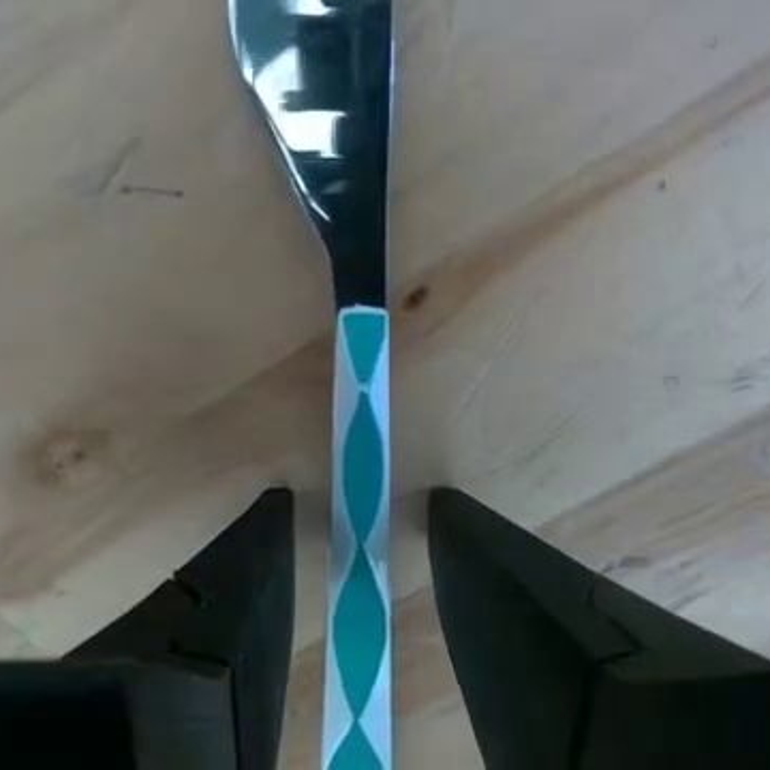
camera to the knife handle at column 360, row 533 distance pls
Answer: Looking through the camera, the knife handle at column 360, row 533 is about 101 millimeters away.
